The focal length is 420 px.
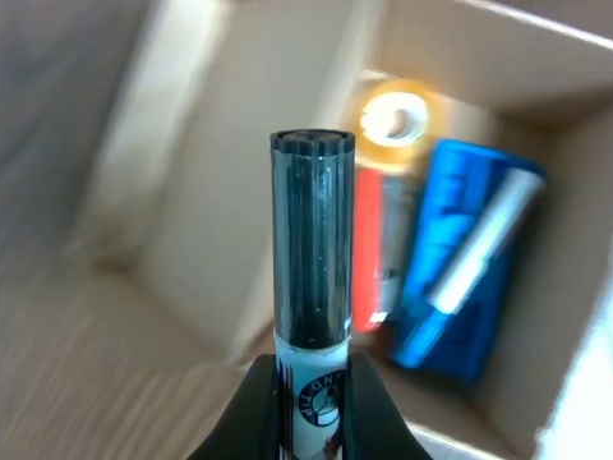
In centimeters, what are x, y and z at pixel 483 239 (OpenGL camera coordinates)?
(10.1, -0.5, -23.6)

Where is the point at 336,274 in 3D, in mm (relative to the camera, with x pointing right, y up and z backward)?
(5, -8, -75)

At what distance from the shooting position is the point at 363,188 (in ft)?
0.862

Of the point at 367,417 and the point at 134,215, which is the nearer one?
the point at 367,417

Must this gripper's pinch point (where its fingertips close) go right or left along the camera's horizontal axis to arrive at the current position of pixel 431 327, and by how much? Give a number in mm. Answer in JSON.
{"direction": "right", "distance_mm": 73}

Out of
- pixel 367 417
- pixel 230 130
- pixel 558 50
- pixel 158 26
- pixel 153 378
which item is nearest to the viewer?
pixel 367 417

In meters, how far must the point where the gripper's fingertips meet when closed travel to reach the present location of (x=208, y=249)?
0.140

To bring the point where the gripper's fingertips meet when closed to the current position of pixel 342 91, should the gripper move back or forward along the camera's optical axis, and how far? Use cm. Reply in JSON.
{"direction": "forward", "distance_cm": 9.5}

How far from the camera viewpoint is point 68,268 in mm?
297

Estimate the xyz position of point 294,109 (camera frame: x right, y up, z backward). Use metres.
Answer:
(-0.006, 0.059, -0.202)

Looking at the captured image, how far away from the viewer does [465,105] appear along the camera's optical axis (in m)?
0.277

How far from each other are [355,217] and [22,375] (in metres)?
0.264

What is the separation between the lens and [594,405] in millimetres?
269

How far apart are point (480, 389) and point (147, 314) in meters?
0.222

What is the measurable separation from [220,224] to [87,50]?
0.192 m

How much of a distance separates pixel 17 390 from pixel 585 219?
38.0 cm

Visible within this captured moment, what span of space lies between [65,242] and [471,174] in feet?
0.933

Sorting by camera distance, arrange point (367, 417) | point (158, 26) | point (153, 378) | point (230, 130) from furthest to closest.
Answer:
point (153, 378) > point (158, 26) > point (230, 130) > point (367, 417)

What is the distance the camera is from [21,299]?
11.74 inches

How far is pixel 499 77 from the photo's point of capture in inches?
9.20

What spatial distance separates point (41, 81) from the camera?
30.4 centimetres

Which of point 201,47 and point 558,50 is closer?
point 558,50

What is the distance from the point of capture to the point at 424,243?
0.252 metres

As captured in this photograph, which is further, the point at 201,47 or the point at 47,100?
the point at 47,100

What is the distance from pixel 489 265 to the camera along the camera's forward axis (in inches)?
9.76

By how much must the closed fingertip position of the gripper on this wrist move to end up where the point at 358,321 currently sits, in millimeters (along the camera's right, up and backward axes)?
(33, -23, -163)

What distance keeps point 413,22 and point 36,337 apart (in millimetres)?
322
